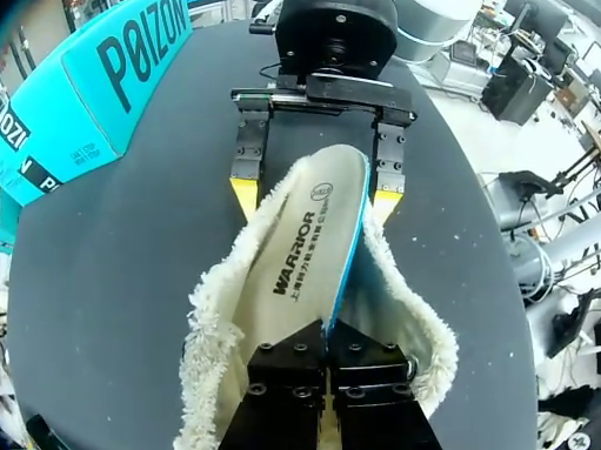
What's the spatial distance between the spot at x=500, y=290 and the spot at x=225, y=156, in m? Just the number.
0.29
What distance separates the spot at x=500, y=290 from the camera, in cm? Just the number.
17
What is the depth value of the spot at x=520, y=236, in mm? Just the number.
667
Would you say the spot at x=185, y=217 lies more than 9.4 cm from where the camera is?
Yes
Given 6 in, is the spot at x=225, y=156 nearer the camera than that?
No
